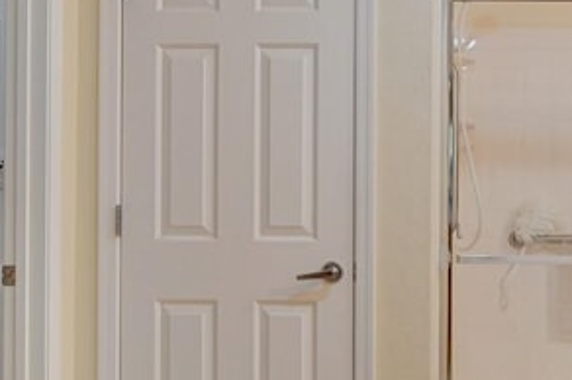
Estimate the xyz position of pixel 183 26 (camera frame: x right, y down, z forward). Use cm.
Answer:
(-30, -51, 214)

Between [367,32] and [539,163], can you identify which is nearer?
[367,32]

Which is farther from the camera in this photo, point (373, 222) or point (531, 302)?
point (531, 302)

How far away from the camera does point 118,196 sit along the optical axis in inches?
86.3

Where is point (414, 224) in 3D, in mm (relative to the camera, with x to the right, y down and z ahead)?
(401, 107, 2024)

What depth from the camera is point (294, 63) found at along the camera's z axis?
208 centimetres

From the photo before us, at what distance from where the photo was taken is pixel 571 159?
2.63m

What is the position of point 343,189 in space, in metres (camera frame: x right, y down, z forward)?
(0.18, 0.00, 2.06)

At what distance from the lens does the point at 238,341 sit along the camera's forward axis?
2120mm

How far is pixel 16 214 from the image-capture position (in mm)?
2079

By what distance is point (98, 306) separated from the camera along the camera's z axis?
86.6 inches

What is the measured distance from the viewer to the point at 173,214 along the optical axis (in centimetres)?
216

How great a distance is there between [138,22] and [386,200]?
37.3 inches

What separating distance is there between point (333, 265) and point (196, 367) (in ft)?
1.75

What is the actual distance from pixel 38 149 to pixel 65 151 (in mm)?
97

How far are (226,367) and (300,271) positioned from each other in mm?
377

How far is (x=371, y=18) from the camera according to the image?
6.63 ft

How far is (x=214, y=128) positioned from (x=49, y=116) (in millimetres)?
454

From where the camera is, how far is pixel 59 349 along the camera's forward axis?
7.02ft

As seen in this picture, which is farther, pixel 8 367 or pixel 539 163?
pixel 539 163

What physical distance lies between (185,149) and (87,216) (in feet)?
1.20
